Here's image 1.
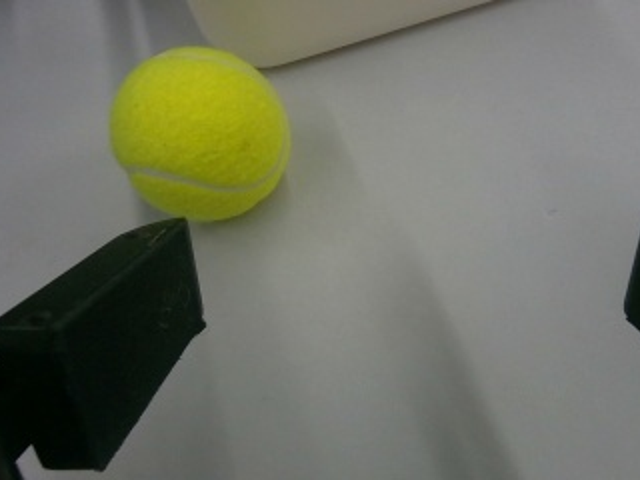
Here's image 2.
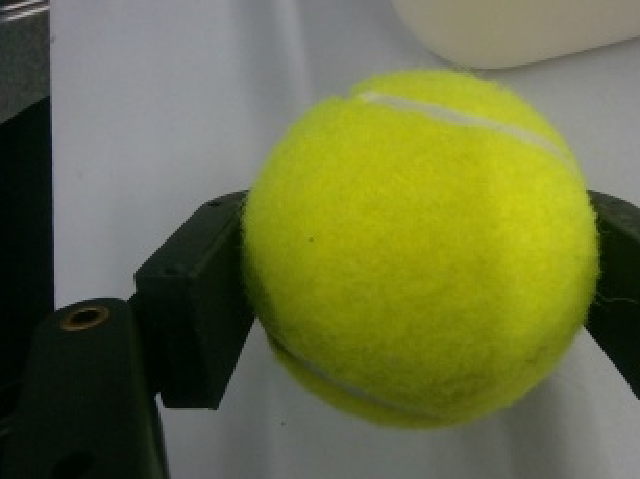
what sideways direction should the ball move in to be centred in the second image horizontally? Left
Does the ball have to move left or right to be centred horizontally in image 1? Right
